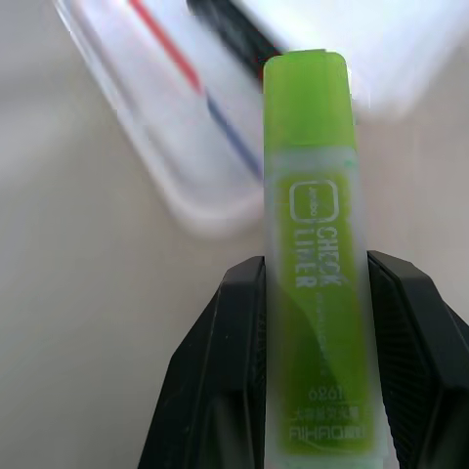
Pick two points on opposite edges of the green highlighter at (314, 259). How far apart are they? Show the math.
True size ≈ 2.1 cm
Endpoints: (269, 260), (366, 259)
Size in the image = √((366 − 269)² + (260 − 259)²) = 97 px
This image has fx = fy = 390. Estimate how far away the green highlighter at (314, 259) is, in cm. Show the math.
Depth = focal length × true size / size in the image = 390 × 2.1 / 97 = 8.4 cm
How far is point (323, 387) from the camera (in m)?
0.076
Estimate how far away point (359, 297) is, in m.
0.081
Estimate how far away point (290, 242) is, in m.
0.084
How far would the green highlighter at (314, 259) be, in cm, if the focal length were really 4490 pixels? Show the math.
Depth = focal length × true size / size in the image = 4490 × 2.1 / 97 = 97.2 cm
